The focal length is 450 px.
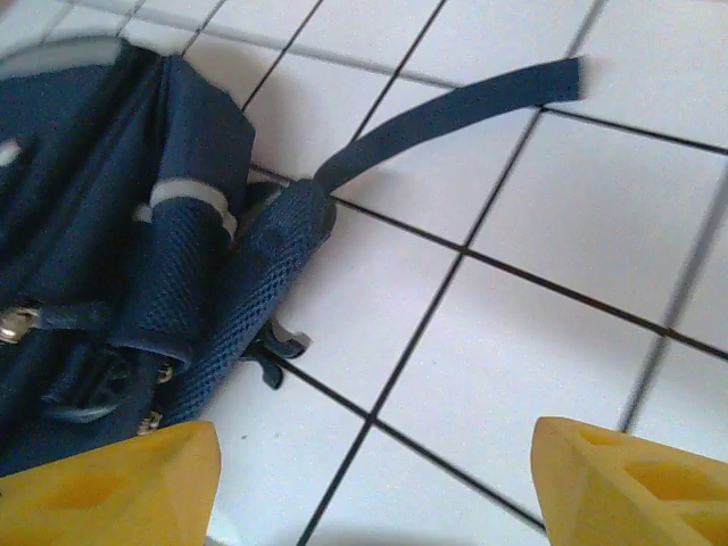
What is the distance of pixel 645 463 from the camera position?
0.229 feet

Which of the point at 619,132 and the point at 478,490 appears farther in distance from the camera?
the point at 619,132

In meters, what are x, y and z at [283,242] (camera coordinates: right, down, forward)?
(-0.041, -0.018, 0.229)

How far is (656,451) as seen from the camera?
0.239 ft

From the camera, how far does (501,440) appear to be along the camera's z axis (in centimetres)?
20.2

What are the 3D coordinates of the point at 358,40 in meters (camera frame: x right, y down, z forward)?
(-0.003, -0.172, 0.323)

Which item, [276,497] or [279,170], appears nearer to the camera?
[276,497]

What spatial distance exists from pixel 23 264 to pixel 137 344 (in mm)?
68

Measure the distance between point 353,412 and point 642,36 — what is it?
0.267 m

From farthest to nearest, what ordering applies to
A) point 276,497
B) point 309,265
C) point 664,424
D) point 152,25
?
point 152,25 → point 309,265 → point 276,497 → point 664,424

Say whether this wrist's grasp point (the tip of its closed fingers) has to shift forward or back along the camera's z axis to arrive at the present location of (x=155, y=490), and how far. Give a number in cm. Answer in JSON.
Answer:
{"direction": "back", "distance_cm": 2.5}

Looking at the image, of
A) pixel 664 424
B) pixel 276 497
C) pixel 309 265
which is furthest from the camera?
pixel 309 265

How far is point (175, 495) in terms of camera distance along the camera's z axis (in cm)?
7.5

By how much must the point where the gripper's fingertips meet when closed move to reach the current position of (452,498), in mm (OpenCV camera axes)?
(37, 64, 107)

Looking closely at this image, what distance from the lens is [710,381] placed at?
188mm

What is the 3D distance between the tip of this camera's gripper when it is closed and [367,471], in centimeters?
13.4

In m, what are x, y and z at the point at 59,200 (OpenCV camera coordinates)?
(-0.154, -0.039, 0.225)

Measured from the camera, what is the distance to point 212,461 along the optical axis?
3.55 inches

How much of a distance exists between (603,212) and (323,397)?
0.172 m

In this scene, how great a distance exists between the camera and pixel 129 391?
0.196 metres

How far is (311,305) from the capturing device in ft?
0.839

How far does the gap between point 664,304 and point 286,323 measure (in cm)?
19.0

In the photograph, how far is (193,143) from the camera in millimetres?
245

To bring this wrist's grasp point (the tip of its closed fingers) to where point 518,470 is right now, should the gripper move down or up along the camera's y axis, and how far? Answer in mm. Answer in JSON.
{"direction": "down", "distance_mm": 50}

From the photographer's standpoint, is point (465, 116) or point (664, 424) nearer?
point (664, 424)

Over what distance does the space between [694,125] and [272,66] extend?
0.277 meters

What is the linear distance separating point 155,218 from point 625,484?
0.225 metres
